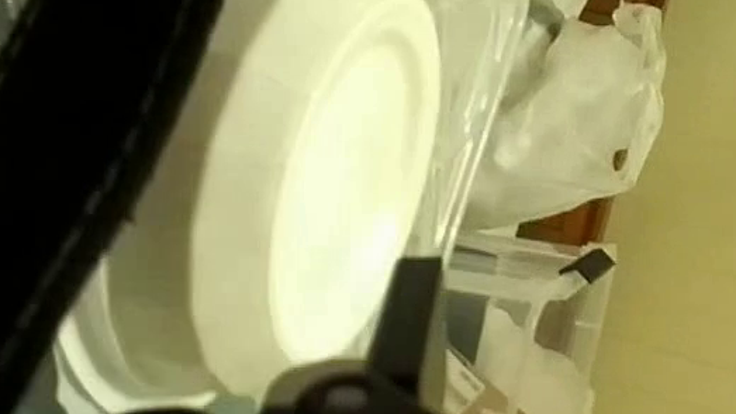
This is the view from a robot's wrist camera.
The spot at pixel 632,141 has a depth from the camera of 1.25m.
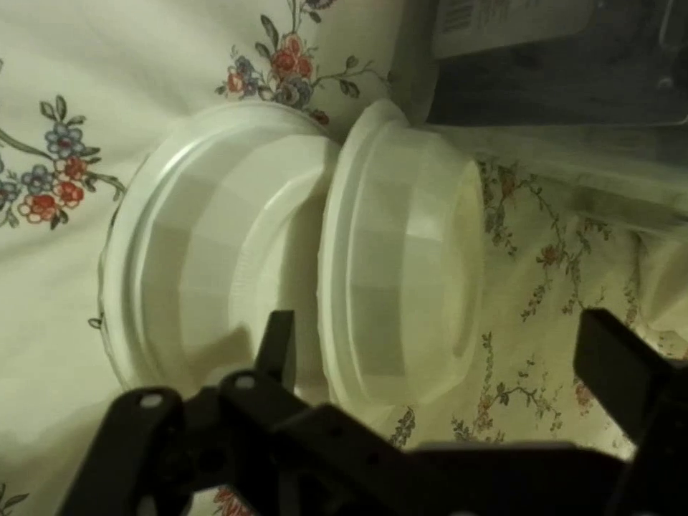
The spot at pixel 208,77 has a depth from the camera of 0.17m.
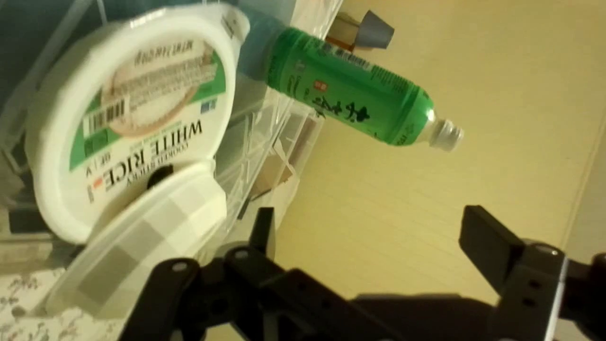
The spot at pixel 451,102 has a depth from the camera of 1.95m.
